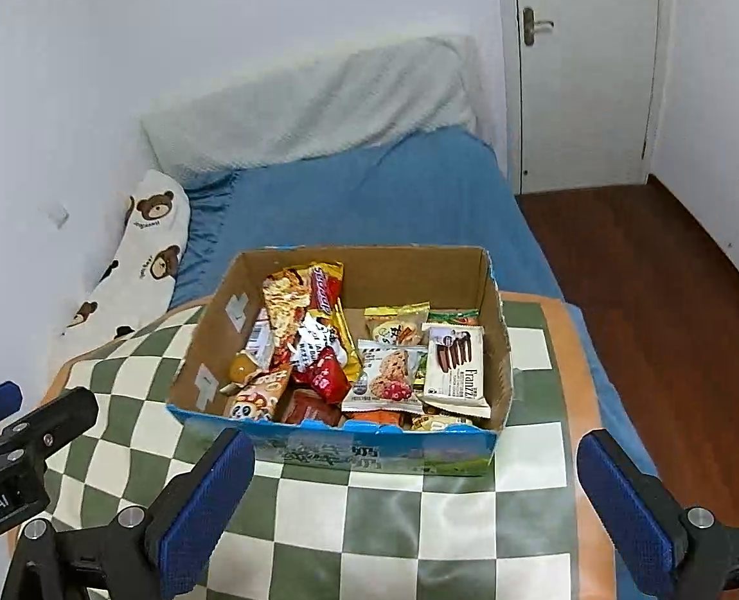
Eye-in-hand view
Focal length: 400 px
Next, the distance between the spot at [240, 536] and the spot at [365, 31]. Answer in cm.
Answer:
About 168cm
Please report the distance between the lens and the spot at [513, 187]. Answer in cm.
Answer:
About 194cm
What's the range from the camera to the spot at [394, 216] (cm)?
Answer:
About 124cm
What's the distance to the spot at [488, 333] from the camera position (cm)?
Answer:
About 44cm
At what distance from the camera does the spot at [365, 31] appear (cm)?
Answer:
About 135cm
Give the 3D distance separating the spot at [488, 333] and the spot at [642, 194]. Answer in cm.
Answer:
About 205cm
